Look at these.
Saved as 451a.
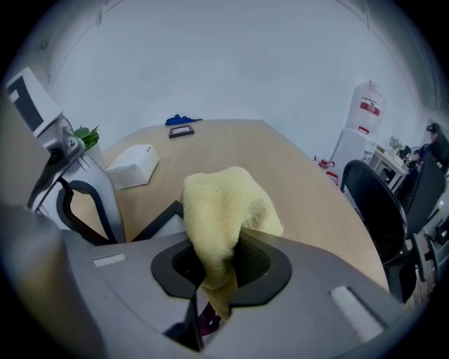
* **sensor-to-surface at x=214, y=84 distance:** 0.56 metres
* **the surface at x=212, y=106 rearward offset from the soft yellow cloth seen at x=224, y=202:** 0.57 metres
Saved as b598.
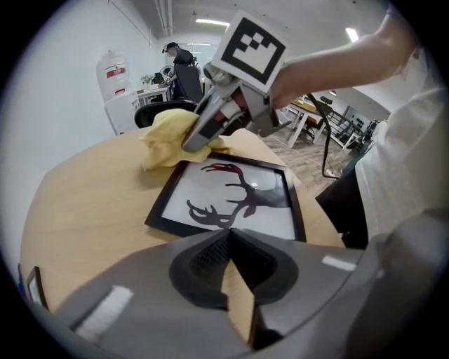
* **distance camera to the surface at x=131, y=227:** 0.11 metres
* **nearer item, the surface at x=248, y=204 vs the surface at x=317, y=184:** The surface at x=248, y=204
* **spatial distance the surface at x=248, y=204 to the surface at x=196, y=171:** 0.09 metres
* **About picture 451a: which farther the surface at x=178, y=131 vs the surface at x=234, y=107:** The surface at x=234, y=107
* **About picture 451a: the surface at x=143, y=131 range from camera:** 0.59 metres
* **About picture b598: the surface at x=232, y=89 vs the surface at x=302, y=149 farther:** The surface at x=302, y=149
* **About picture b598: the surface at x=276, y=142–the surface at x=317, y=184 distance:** 1.03 metres
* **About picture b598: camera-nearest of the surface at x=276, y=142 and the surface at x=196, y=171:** The surface at x=196, y=171
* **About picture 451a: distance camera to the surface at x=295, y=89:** 0.53 metres
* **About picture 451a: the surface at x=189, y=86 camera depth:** 0.56 metres
